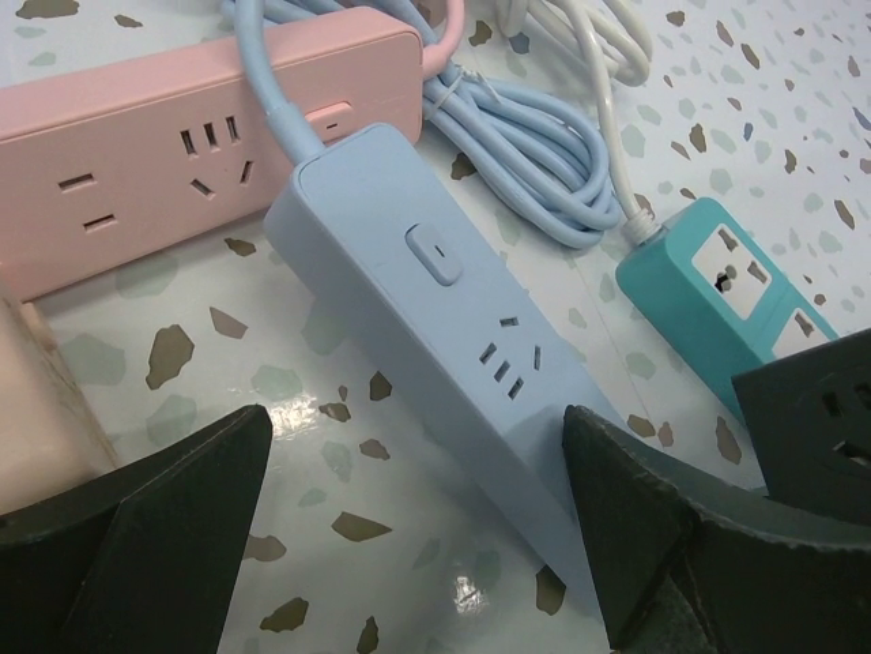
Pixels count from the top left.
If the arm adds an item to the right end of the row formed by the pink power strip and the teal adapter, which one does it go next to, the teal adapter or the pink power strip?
the teal adapter
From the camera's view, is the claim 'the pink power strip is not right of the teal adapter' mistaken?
no
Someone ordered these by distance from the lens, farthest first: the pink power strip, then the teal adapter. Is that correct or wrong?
wrong
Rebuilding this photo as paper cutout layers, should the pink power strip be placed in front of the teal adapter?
yes
